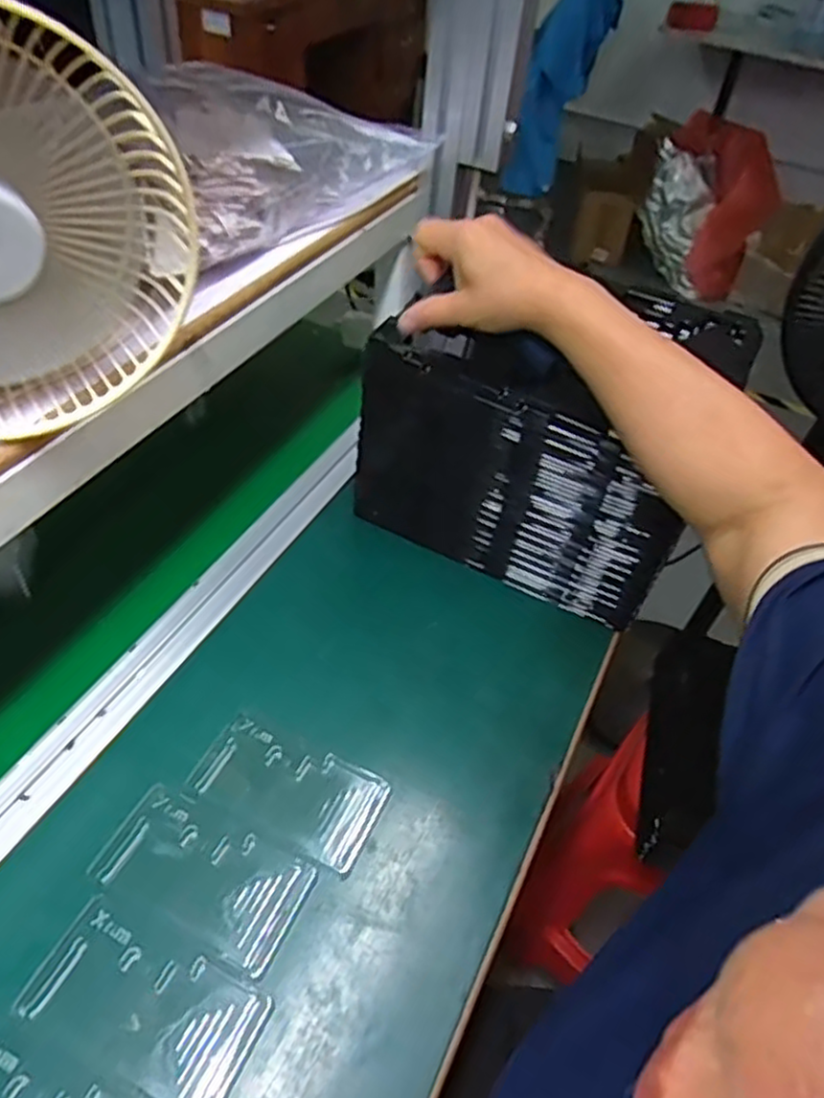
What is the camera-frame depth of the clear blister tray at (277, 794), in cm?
50.2
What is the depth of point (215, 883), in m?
0.454
